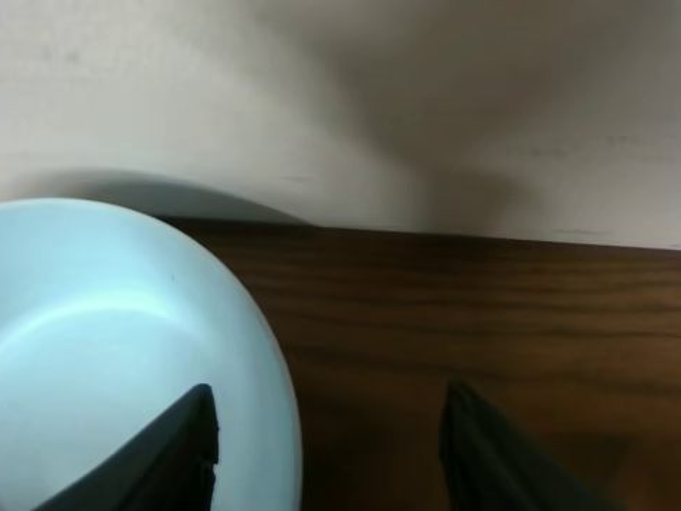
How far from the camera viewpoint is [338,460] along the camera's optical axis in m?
0.139

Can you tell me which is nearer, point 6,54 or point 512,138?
point 6,54

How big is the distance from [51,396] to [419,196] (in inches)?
5.05

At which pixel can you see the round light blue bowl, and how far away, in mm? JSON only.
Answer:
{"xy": [56, 369], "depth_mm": 138}

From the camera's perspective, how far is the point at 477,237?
6.66 inches

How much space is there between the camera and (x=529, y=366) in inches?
6.12

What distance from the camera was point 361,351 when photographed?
0.495 ft

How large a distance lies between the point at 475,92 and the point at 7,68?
10.4cm

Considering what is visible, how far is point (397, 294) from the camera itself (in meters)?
0.159

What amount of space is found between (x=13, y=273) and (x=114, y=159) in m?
0.045

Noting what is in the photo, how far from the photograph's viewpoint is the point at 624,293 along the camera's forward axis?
16.8 cm

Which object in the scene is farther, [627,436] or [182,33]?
[627,436]

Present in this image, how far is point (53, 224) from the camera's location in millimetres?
122

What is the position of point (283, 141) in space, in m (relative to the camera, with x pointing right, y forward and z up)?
(-0.015, 0.120, 0.030)

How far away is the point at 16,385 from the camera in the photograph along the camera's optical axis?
13.5cm

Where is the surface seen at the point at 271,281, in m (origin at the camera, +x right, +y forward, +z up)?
(-0.024, 0.156, -0.009)

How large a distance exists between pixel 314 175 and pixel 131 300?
71 millimetres

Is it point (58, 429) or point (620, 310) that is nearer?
point (58, 429)
